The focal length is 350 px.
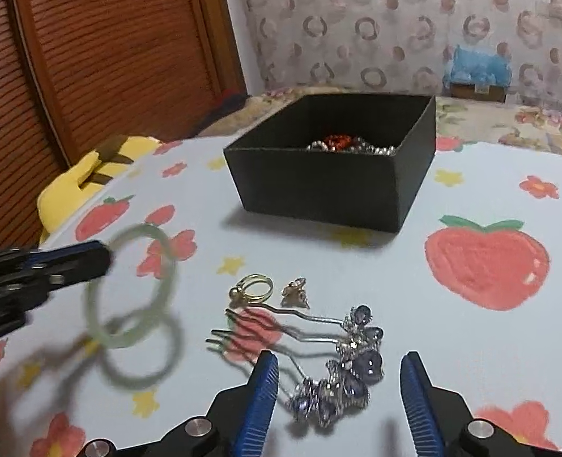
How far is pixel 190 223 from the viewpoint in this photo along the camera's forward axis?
0.966ft

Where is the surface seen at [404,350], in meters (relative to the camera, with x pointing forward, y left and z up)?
(0.150, -0.057, -0.057)

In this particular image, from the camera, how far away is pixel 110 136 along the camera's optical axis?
0.956 meters

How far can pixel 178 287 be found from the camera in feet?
0.758

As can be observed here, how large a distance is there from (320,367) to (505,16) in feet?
6.851

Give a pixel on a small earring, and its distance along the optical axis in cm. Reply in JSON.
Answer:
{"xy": [294, 291], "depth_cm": 19.3}

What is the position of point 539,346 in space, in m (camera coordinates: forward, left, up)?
(0.126, -0.123, -0.054)

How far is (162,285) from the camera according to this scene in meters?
0.238

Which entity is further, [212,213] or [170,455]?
[212,213]

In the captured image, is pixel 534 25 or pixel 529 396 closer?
pixel 529 396

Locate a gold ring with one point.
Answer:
[251,286]

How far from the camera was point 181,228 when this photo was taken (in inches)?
11.52

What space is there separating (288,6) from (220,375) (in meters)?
2.288

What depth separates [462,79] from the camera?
1592mm

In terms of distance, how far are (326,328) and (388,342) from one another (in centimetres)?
3.4

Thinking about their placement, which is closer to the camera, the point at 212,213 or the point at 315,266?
the point at 315,266

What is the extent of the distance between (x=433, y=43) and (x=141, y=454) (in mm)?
2147

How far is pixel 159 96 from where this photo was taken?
1108 mm

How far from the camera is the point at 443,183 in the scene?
0.252m

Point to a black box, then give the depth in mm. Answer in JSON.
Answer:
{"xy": [330, 188], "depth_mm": 223}
